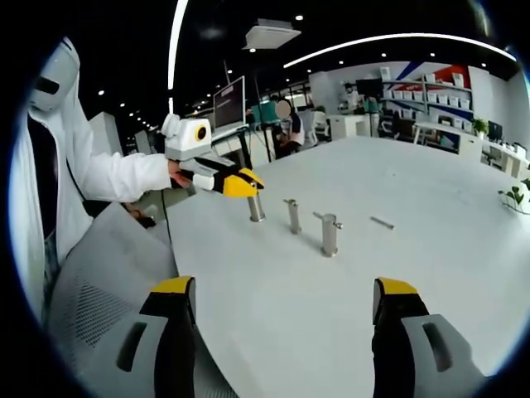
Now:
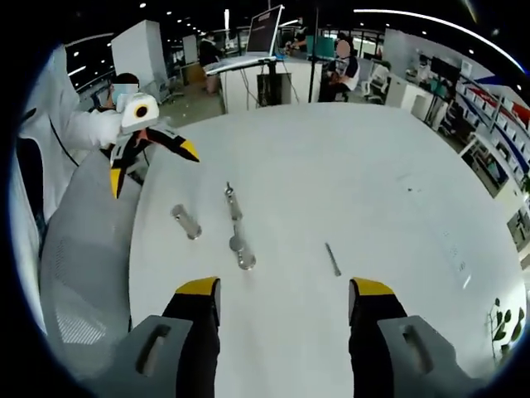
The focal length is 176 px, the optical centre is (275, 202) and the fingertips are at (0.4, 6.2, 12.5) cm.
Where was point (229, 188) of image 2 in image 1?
[290, 199]
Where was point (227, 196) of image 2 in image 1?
[291, 205]
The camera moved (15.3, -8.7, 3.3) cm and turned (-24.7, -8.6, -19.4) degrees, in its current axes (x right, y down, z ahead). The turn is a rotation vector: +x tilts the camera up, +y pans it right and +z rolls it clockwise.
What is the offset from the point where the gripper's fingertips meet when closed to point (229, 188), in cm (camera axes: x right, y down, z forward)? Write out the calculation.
Match in image 1: (290, 199)
Lens distortion: small
Corrected for the turn = (290, 199) rotated by (24.7, 8.6, 19.4) degrees = (334, 129)
Shift in x = 334 - 229 = 105 px
Pixels from centre = 334 - 275 = 59 px
Depth = (focal length · move right - pixels from centre · move ahead) / shift = (176 · 15.3 - 59 · 3.3) / 105 = (2692.8 - 194.7) / 105 = 2498.1 / 105 = 23.8 cm
Right of the camera ≈ -6.4 cm
Down from the camera ≈ -1.9 cm
From the fingertips = (right, down, depth) - fingertips = (-6.4, -1.9, 23.8) - (0.4, 6.2, 12.5) = (-6.8, -8.1, 11.3) cm
Between the fingers? no
